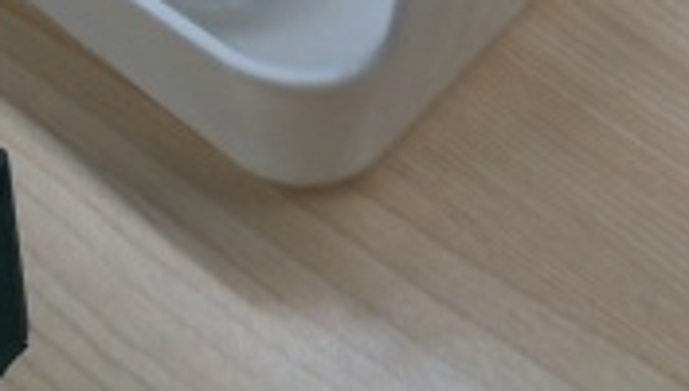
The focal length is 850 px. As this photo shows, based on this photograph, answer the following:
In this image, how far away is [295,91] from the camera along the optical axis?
0.141 m

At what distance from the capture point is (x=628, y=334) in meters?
0.177

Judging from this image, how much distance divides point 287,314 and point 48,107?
0.076m

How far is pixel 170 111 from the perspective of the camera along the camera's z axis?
0.183 meters

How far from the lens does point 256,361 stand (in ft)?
0.554

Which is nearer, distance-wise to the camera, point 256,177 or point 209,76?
point 209,76

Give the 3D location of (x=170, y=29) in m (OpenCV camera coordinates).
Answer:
(-0.030, -0.029, 0.145)

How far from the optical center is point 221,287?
0.176m

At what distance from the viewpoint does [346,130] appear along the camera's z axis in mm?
158

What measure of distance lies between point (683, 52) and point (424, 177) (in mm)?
80

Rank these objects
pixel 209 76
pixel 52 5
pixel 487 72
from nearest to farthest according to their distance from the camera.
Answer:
pixel 209 76 → pixel 52 5 → pixel 487 72

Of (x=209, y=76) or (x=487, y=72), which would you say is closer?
(x=209, y=76)

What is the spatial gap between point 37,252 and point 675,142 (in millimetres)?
146

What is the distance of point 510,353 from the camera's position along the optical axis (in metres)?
0.173

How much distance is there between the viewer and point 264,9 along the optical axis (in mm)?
213

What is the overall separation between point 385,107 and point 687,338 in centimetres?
7.9

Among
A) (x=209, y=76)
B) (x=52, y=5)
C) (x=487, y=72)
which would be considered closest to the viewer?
(x=209, y=76)

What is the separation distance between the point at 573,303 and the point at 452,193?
0.114 ft

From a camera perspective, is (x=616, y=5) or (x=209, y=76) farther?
(x=616, y=5)

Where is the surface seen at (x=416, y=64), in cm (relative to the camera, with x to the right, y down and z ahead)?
(1.3, -2.5, 15.8)

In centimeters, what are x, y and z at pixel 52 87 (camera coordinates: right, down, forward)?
(-6.9, -2.6, 19.9)

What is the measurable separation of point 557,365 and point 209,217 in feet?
0.256

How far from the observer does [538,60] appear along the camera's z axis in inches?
8.36
